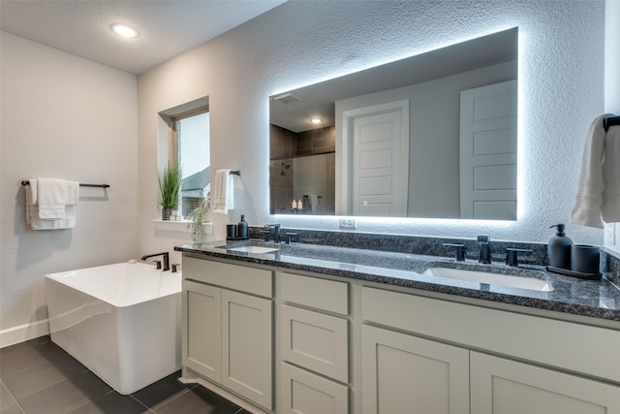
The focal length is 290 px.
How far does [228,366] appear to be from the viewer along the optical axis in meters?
1.62

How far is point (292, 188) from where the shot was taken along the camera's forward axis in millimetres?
2094

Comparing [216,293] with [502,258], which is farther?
[216,293]

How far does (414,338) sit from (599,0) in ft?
5.12

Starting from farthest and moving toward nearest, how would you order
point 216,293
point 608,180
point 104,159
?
point 104,159, point 216,293, point 608,180

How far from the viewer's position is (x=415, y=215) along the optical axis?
1.60 meters

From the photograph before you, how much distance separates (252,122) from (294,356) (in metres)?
1.71

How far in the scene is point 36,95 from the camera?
8.40 ft

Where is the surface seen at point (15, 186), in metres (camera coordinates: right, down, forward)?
(-2.53, -0.17, 2.47)

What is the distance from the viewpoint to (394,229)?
1.68m

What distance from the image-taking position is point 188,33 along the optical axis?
246cm

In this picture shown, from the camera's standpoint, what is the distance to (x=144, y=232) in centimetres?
322

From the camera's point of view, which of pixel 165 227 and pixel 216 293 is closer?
pixel 216 293

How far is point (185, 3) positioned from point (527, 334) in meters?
2.71

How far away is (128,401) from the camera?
1.67 metres

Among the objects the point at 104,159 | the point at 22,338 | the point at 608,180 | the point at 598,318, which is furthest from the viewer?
the point at 104,159

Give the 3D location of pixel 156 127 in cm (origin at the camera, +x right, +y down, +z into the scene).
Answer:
(-164, -85, 307)

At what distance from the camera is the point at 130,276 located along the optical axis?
9.35 ft

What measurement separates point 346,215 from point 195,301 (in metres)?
1.09

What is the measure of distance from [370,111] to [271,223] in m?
1.06

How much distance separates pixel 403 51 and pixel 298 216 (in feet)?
3.98

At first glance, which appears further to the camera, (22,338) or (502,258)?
(22,338)

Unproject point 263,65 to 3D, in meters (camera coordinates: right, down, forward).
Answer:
(-0.36, -1.10, 2.23)
